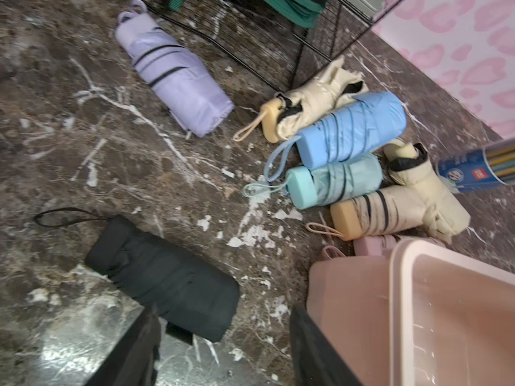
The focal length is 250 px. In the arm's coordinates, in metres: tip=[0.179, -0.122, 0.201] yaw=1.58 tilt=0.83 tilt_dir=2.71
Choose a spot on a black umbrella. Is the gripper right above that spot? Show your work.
Black umbrella: pixel (165, 275)
Spot straight below the gripper: (154, 276)
Error right in the image: about 0.010 m
Error up in the image: about 0.000 m
Image right, in the arm's axes = (cos(yaw), sin(yaw)) = (cos(1.58), sin(1.58)) = (-0.009, 1.000)
Image up, in the arm's axes = (-sin(yaw), cos(yaw)) = (-1.000, -0.009)
Move = error right * image right + error up * image up = 0.010 * (-0.009, 1.000) + 0.000 * (-1.000, -0.009) = (0.000, 0.010) m
Goal = tip + move = (0.179, -0.122) + (0.000, 0.010) = (0.179, -0.112) m
Distance to move = sqrt(0.000^2 + 0.010^2) = 0.010 m
Lined up (within 0.02 m)? 0.010 < 0.02, so yes
